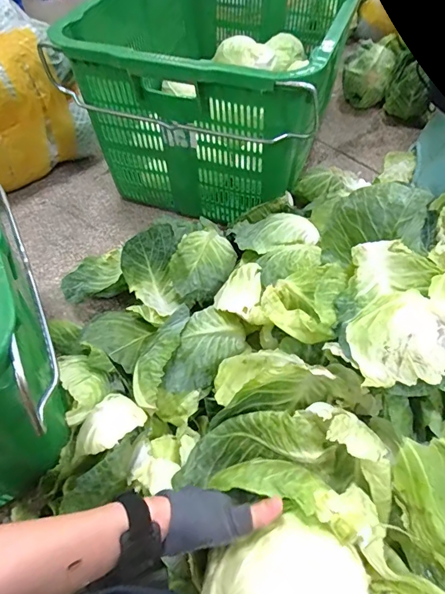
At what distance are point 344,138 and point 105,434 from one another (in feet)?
3.19

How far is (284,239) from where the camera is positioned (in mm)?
666

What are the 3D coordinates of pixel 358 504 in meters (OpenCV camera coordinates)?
(0.133, 0.203, 0.408)

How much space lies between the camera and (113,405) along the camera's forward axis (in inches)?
21.90

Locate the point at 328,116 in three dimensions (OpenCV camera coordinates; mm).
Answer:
(300, -508, 1177)

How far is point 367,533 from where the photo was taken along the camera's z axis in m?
0.41

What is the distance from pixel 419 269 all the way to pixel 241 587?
364 mm

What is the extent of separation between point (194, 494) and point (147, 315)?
336 mm

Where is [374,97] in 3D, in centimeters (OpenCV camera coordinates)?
(42.5, -55.7, 116.8)

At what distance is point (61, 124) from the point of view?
99.0 cm

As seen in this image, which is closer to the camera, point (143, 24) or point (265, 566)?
point (265, 566)

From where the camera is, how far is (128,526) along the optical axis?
0.35m

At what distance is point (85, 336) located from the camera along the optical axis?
655mm

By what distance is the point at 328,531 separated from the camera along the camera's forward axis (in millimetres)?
405

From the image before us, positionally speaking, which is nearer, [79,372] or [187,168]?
[79,372]

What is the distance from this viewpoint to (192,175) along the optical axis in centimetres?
85.3

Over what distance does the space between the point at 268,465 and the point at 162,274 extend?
0.41 metres

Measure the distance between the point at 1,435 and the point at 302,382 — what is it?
1.154 ft

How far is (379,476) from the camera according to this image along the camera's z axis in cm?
42.3

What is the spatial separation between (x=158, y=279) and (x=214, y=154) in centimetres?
25.7

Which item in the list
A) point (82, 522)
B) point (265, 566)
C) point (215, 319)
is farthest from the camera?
point (215, 319)

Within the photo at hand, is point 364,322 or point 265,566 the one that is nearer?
point 265,566

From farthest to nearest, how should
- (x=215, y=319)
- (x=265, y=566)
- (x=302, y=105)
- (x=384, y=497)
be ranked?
(x=302, y=105)
(x=215, y=319)
(x=384, y=497)
(x=265, y=566)
